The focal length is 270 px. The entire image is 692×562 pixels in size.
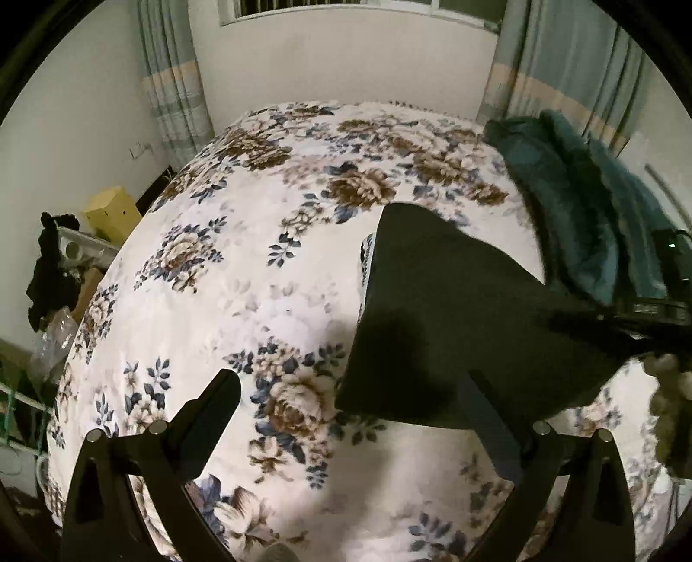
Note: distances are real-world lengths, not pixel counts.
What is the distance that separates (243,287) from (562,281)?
616mm

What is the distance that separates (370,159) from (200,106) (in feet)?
4.113

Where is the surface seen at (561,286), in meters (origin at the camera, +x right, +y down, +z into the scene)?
(0.429, -0.014, 0.409)

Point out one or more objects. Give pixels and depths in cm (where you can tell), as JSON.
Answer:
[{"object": "green blanket", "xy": [575, 207]}, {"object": "floral bedspread", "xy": [241, 276], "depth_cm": 44.8}, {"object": "black cloth", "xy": [454, 328]}]

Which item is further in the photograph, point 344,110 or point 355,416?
point 344,110

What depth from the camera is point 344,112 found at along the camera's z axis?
81.9 centimetres

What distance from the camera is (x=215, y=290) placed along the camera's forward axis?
1.413 ft

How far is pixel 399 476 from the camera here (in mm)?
289

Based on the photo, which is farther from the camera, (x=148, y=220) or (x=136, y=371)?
(x=148, y=220)

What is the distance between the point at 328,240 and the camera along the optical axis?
1.623ft

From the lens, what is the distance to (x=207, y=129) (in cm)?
121.7

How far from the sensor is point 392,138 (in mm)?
709

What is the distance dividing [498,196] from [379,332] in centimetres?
57.0

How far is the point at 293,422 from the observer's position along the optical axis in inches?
12.69

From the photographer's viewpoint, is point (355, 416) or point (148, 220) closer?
point (355, 416)

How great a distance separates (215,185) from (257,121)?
43.2 cm

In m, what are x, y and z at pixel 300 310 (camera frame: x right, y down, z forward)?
(-0.077, 0.027, 0.417)

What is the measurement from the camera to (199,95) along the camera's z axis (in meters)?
1.019
